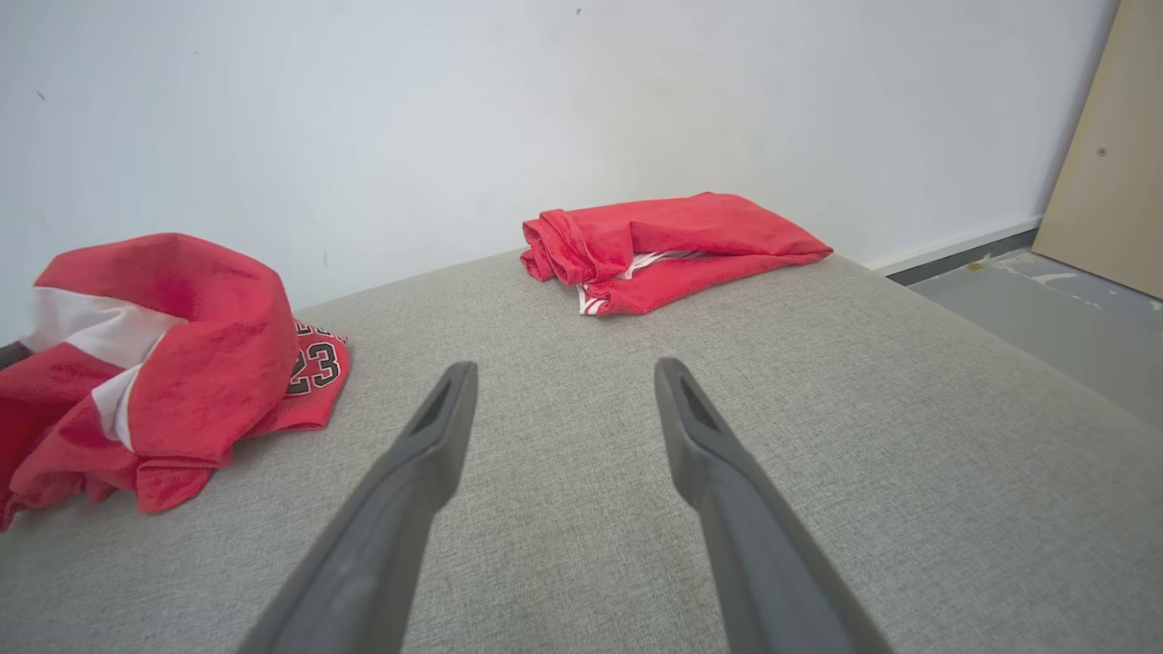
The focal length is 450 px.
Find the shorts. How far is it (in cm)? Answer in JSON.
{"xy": [164, 363], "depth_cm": 21.8}
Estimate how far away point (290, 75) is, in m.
0.472
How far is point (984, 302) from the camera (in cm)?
76.0
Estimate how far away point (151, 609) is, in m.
0.181
